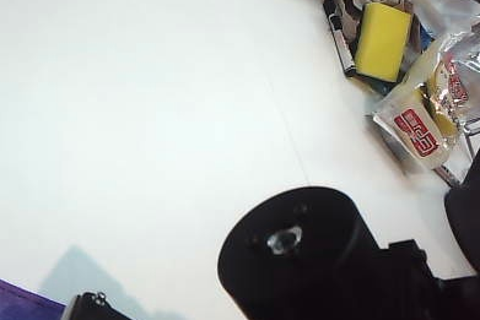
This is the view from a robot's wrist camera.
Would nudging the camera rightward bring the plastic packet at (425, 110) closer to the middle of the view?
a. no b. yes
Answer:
b. yes
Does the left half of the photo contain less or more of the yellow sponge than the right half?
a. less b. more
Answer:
a. less
